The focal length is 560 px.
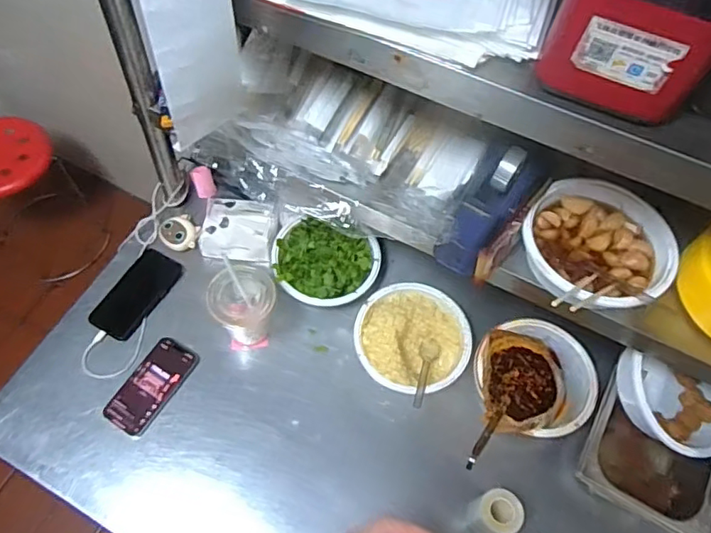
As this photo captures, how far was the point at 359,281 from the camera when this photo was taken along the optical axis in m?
0.90

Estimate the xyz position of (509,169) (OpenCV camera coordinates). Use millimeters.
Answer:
(179, -113, 659)

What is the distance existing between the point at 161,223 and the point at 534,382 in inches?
25.67

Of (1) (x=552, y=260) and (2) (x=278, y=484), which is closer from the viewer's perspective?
(1) (x=552, y=260)

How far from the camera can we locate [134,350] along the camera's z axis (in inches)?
33.39

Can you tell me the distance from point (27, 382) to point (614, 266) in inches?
32.44

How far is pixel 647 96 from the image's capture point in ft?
1.47

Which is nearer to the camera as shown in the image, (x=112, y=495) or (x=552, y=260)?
(x=552, y=260)

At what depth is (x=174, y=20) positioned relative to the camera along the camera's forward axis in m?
0.51

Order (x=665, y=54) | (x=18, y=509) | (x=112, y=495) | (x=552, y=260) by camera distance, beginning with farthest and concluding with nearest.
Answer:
(x=18, y=509) → (x=112, y=495) → (x=552, y=260) → (x=665, y=54)

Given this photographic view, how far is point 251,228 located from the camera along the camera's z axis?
0.90m

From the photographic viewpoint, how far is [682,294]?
2.244 ft

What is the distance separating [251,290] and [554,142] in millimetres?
452

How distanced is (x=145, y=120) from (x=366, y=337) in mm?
466

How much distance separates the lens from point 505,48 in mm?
485

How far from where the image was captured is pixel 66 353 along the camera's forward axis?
829 mm

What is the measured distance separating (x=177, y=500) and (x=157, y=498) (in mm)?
29

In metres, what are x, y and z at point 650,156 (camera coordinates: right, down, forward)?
(0.250, -0.094, 0.486)

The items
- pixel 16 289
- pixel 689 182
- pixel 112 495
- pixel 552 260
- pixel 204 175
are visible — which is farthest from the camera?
pixel 16 289

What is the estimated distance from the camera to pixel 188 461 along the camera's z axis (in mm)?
777

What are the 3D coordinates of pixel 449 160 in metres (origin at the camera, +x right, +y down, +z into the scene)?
(0.121, -0.139, 0.730)

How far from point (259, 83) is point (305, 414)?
1.554 feet

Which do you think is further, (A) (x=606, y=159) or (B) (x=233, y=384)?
(B) (x=233, y=384)
